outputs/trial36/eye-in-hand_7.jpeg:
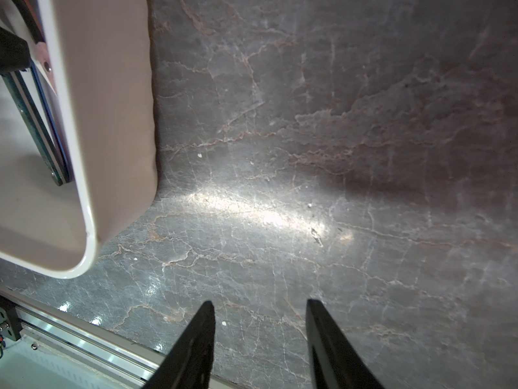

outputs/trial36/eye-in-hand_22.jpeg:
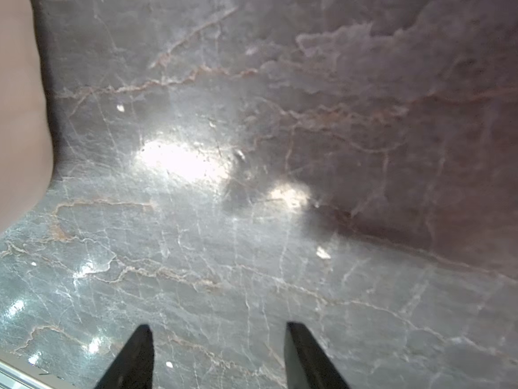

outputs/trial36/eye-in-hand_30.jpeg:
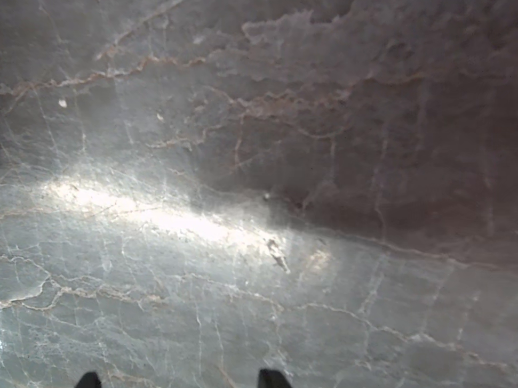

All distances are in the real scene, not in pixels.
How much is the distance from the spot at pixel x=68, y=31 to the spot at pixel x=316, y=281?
0.123 meters.

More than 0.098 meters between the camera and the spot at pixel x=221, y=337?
Yes.

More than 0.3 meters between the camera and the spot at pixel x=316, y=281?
No.

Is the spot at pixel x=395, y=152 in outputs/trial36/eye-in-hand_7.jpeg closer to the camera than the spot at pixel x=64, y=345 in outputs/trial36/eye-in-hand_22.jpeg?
Yes.

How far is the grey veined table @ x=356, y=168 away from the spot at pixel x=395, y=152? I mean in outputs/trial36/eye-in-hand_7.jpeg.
0.021 meters.

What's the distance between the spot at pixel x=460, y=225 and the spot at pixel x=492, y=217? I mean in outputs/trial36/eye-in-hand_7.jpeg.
0.014 meters.

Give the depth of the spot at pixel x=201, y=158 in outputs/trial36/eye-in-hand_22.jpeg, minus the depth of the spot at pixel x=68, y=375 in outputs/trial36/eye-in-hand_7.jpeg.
-0.224 meters.

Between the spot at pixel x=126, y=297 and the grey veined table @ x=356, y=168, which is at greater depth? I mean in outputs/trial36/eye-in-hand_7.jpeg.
The spot at pixel x=126, y=297.

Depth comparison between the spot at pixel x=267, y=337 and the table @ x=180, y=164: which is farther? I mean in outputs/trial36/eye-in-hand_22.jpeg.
The spot at pixel x=267, y=337.

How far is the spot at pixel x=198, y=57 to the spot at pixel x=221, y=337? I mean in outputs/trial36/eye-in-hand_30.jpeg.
0.107 meters.

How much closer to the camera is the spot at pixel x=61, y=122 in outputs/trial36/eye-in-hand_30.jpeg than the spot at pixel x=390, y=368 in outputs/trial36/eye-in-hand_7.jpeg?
0.045 meters.

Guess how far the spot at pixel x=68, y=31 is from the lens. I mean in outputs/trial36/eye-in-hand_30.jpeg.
0.114 meters.

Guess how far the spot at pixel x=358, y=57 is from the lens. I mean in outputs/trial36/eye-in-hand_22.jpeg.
0.089 meters.

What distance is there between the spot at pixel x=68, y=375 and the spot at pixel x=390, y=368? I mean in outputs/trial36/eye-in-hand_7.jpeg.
0.449 meters.

